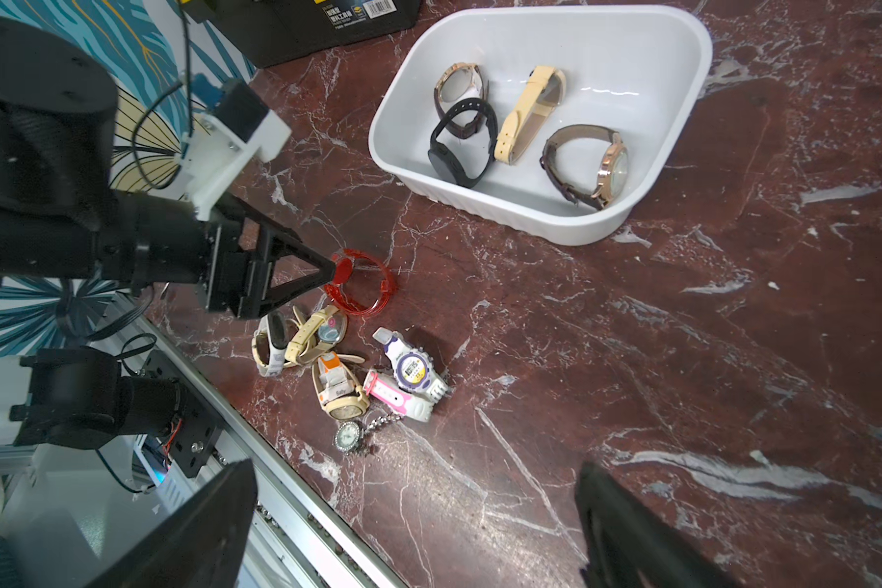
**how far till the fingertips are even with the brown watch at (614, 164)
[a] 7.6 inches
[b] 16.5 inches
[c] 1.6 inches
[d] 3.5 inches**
[a]

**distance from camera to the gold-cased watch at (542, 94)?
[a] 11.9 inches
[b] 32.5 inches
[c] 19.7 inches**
[a]

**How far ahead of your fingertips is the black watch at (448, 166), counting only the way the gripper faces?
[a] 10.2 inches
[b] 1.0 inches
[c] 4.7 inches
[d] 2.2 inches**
[a]

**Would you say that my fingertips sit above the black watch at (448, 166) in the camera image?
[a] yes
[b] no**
[b]

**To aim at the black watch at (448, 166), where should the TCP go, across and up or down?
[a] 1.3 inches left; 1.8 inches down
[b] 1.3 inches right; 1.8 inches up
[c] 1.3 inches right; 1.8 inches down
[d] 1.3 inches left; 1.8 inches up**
[b]

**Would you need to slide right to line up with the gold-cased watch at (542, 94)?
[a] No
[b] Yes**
[b]

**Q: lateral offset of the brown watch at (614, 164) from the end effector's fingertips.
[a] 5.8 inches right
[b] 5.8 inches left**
[a]

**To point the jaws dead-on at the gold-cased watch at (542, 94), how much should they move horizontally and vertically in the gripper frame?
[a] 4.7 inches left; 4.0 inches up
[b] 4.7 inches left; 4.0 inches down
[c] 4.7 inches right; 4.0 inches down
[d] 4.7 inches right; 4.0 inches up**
[d]

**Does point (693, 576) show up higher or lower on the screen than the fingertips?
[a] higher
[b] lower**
[b]

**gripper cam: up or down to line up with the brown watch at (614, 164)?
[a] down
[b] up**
[b]

